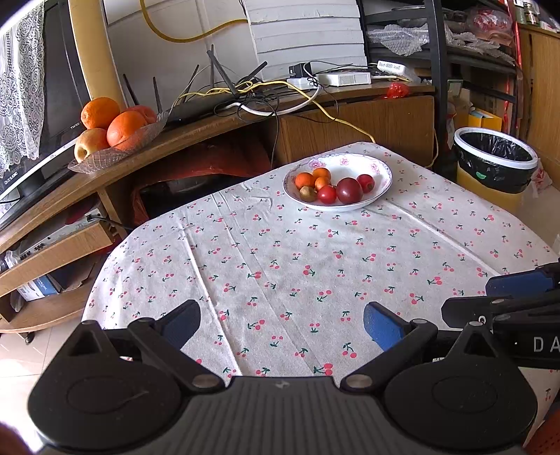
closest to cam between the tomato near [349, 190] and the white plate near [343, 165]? the tomato
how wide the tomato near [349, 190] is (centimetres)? 3.9 cm
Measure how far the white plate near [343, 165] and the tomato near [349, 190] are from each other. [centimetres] 13.0 cm
